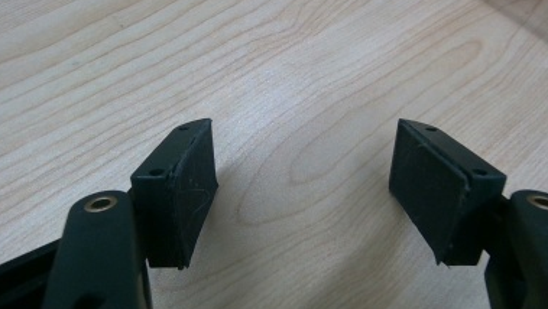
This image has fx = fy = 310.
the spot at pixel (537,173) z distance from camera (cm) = 11
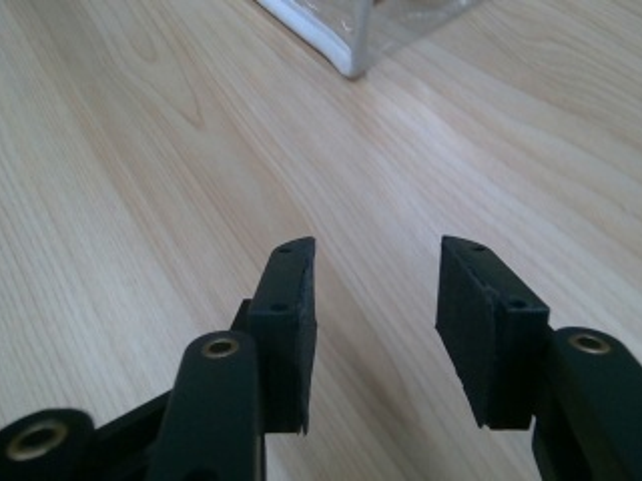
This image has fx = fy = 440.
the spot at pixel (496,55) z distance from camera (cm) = 20
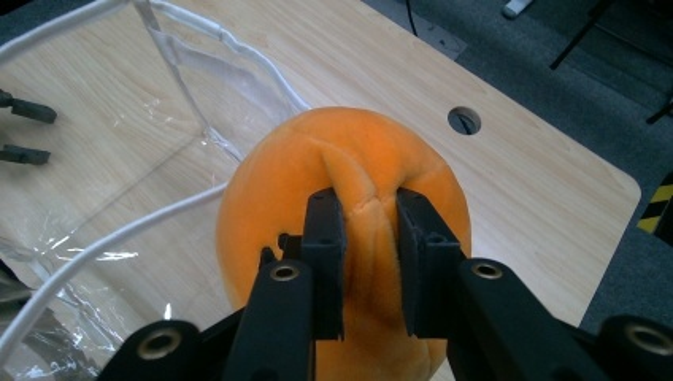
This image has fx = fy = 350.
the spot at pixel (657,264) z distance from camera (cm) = 111
